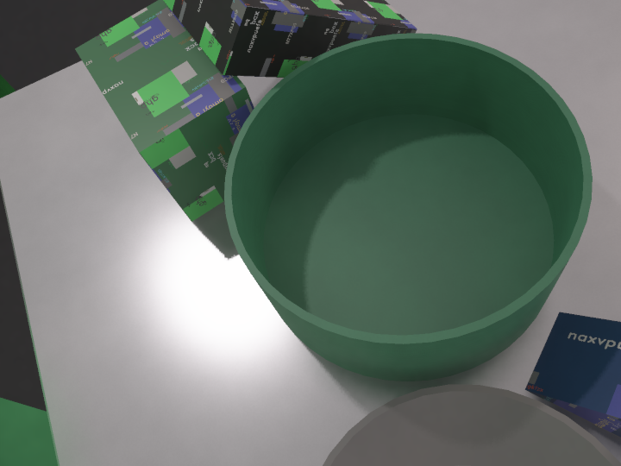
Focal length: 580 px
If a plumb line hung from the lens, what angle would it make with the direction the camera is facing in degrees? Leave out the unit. 28
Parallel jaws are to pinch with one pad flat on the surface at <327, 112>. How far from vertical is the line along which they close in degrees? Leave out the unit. 90
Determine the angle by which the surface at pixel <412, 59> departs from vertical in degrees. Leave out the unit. 0
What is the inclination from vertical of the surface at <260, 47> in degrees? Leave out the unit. 0
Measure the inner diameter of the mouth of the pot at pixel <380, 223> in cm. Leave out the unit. 15.3
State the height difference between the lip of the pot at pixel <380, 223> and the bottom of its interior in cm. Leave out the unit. 6.1
